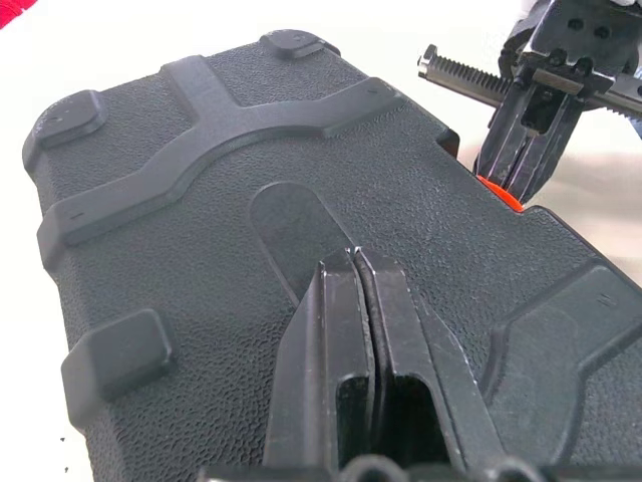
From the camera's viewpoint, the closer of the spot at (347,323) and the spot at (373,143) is the spot at (347,323).
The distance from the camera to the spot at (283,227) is 0.12 m.
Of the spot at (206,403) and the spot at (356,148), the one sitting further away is the spot at (356,148).
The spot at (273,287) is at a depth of 0.11 m.
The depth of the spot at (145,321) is 0.10 m.
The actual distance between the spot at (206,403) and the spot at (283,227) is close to 0.05 m.
